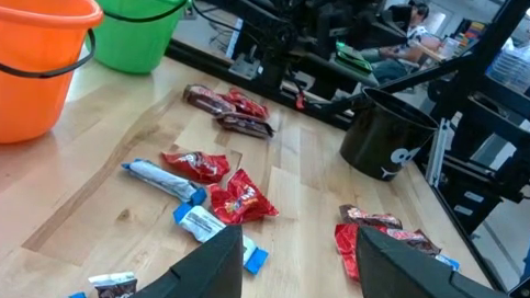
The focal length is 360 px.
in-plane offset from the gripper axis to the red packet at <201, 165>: 87 mm left, 67 mm down
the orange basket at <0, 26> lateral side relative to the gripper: Left
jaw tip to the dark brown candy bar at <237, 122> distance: 443 mm
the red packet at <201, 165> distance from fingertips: 304 mm
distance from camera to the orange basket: 242 mm
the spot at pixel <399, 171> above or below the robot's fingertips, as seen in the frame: Above
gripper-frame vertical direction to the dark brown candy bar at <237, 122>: Down
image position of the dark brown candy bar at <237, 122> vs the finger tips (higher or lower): Higher
